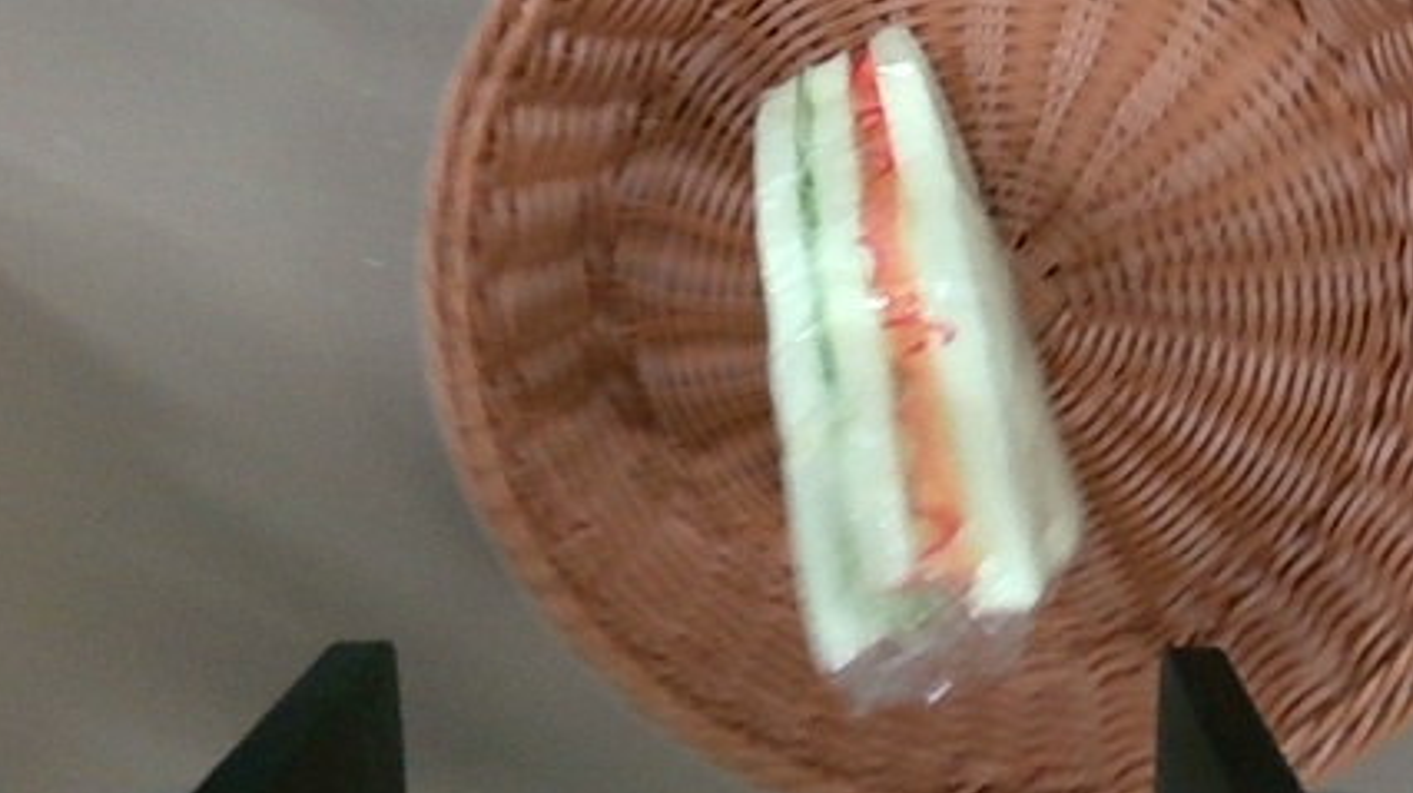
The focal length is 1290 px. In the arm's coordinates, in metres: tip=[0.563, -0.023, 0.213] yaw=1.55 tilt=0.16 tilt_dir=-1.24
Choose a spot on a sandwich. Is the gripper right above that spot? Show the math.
Sandwich: at (897, 369)
Where the gripper would land: (902, 382)
Error right in the picture ≈ -0.001 m
Error up in the picture ≈ 0.002 m
Picture right, in the arm's axes = (cos(yaw), sin(yaw)) = (cos(1.55), sin(1.55)) = (0.021, 1.000)
Picture up, in the arm's axes = (-sin(yaw), cos(yaw)) = (-1.000, 0.021)
Move = error right × picture right + error up × picture up = -0.001 × (0.021, 1.000) + 0.002 × (-1.000, 0.021) = (-0.002, -0.001) m
Target = tip + move = (0.563, -0.023) + (-0.002, -0.001) = (0.561, -0.024) m
Length of the move = √((-0.002)² + (-0.001)²) = 0.002 m
Lined up (within 0.02 m)? 0.002 < 0.02, so yes
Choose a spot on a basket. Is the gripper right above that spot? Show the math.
Basket: at (1308, 273)
Where the gripper would land: (902, 382)
Error right in the picture ≈ 0.098 m
Error up in the picture ≈ 0.006 m
Picture right, in the arm's axes = (cos(yaw), sin(yaw)) = (cos(1.55), sin(1.55)) = (0.021, 1.000)
Picture up, in the arm's axes = (-sin(yaw), cos(yaw)) = (-1.000, 0.021)
Move = error right × picture right + error up × picture up = 0.098 × (0.021, 1.000) + 0.006 × (-1.000, 0.021) = (-0.004, 0.098) m
Target = tip + move = (0.563, -0.023) + (-0.004, 0.098) = (0.559, 0.075) m
Length of the move = √((-0.004)² + 0.098²) = 0.098 m
Lined up (within 0.02 m)? 0.098 ≥ 0.02, so no
